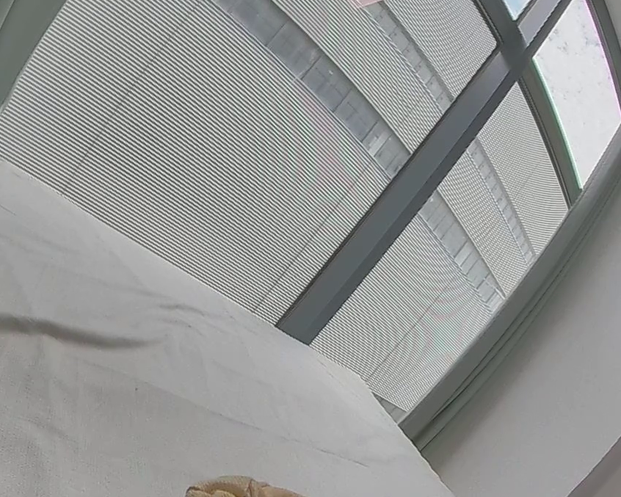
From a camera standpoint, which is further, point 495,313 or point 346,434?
point 495,313

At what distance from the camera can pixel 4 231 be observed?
50.6cm

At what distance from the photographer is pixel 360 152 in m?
1.47

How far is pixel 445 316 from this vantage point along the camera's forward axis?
188.8 centimetres

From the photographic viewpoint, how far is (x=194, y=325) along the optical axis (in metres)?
0.78

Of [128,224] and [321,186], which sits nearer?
[128,224]

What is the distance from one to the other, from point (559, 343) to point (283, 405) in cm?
176.5

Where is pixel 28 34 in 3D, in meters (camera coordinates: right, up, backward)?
(-0.660, 0.566, -0.736)

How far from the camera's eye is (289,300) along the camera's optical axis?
1538 mm

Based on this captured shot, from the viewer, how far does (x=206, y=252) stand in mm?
1277

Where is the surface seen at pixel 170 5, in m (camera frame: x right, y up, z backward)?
(-0.367, 0.711, -0.969)

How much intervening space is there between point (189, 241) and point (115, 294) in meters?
0.62

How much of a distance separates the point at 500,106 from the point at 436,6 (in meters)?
0.52

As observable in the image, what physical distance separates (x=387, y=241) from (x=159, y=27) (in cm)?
107.8

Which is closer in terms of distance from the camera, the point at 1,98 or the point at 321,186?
the point at 1,98

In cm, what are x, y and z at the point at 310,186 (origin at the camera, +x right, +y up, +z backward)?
(0.3, 22.6, -141.2)

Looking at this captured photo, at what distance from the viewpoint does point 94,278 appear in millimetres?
610

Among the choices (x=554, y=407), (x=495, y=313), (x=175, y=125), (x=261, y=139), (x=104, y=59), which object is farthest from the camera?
(x=495, y=313)

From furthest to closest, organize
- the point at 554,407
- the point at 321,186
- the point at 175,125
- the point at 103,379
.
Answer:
the point at 554,407 → the point at 321,186 → the point at 175,125 → the point at 103,379

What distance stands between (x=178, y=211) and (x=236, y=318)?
15.69 inches

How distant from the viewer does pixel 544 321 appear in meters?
1.94

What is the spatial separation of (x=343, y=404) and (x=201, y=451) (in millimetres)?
748

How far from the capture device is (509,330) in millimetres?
1928
